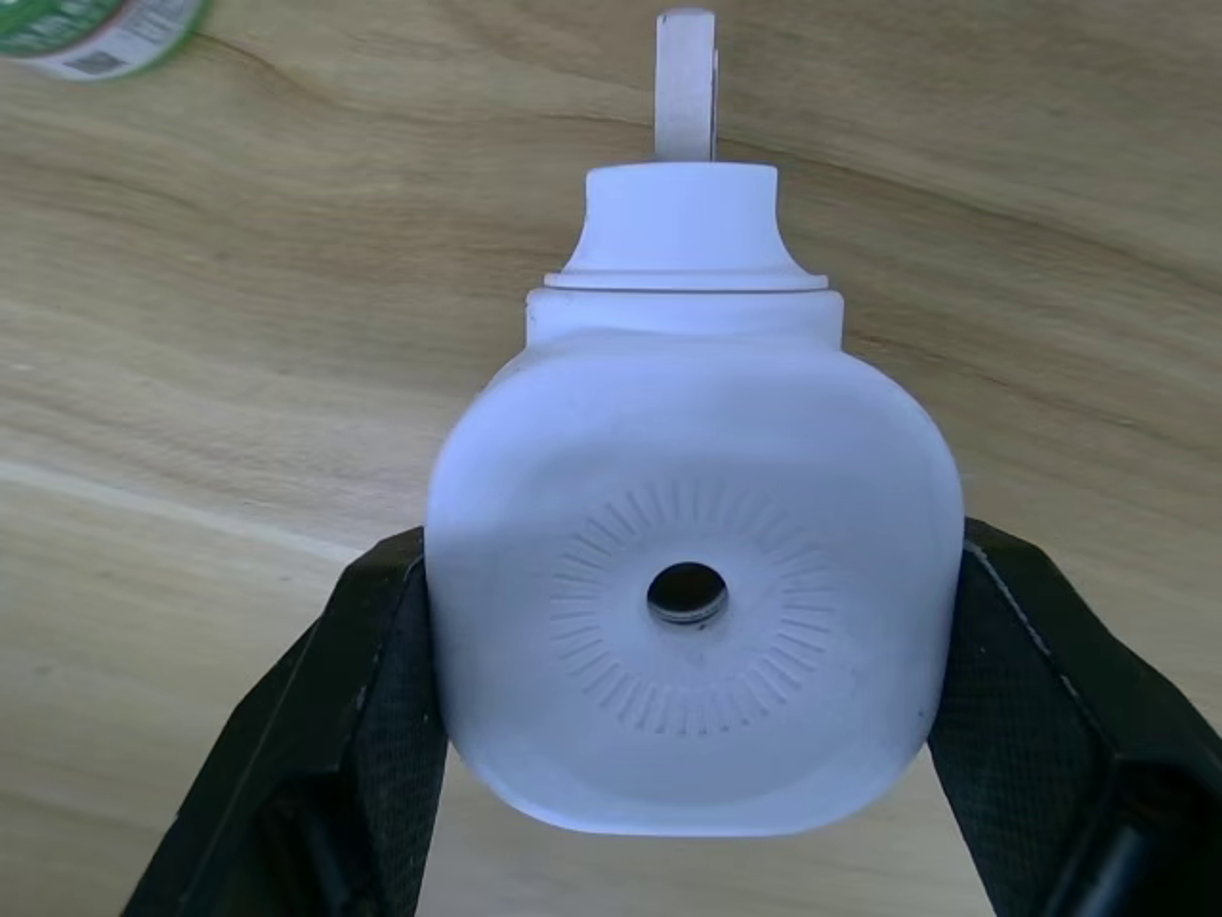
The estimated width of the white mosquito repellent heater is 50 millimetres.
In this image, the depth of the white mosquito repellent heater is roughly 78 millimetres.
At full length, the white mosquito repellent heater measures close to 73 millimetres.
